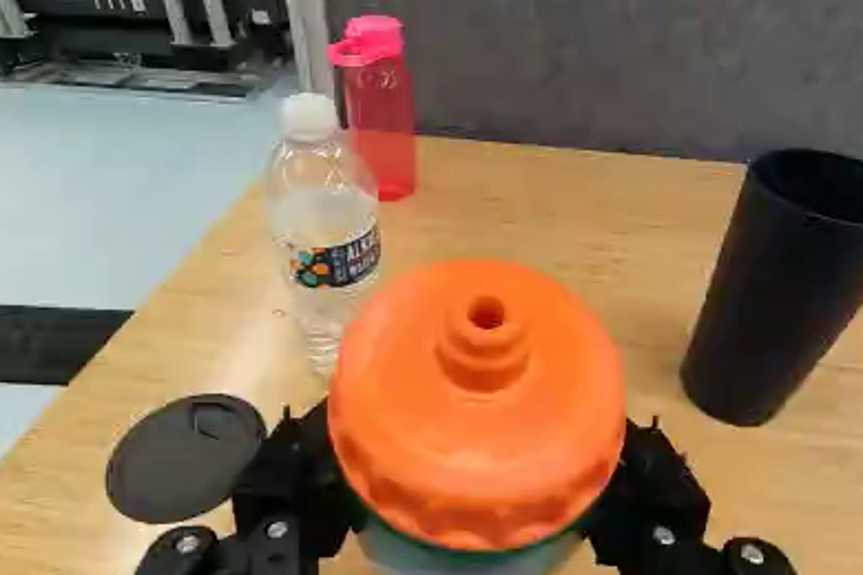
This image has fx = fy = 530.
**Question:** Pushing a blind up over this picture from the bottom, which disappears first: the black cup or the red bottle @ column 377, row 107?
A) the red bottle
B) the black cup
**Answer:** B)

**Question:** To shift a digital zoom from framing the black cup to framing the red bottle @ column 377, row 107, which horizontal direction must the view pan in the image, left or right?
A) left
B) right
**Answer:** A)

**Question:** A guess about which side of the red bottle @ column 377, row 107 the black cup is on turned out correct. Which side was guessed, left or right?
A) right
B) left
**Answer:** A)

